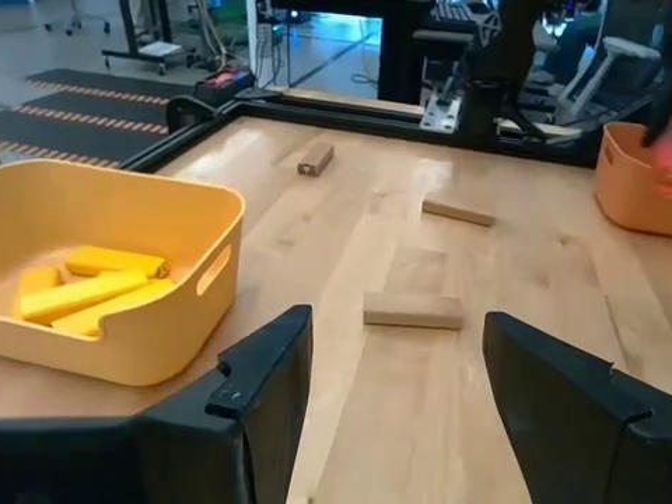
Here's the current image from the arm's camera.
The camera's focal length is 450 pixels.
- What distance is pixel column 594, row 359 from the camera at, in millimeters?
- 77 mm.
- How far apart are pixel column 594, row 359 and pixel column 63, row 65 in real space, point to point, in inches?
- 192.2 in.
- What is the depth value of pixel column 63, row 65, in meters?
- 4.024 m.
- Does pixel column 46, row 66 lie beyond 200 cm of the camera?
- Yes.
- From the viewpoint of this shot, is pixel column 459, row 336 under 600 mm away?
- Yes.
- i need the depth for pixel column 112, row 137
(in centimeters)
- 279.1 cm.
